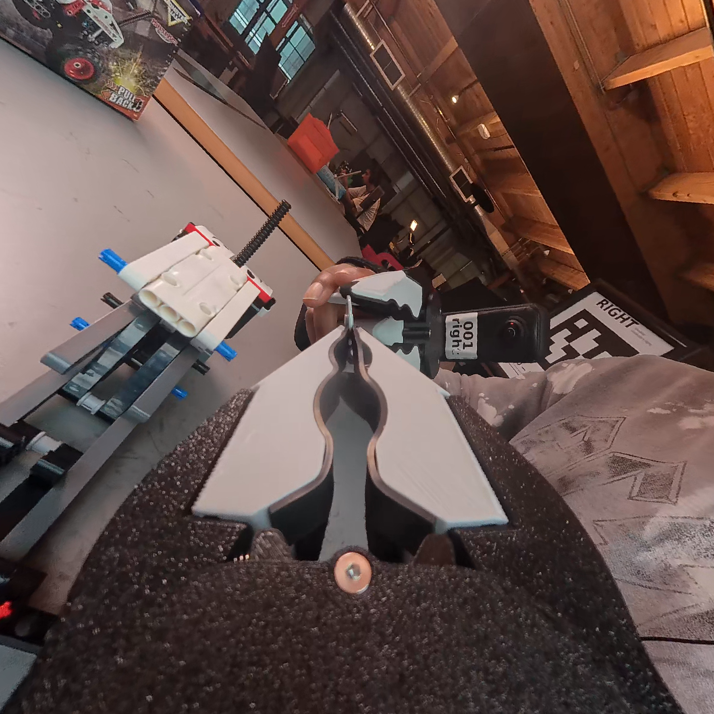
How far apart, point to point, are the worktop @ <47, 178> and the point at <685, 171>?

About 501.7 centimeters

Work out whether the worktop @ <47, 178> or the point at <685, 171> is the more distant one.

The point at <685, 171>

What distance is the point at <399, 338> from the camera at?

About 25.1 centimeters

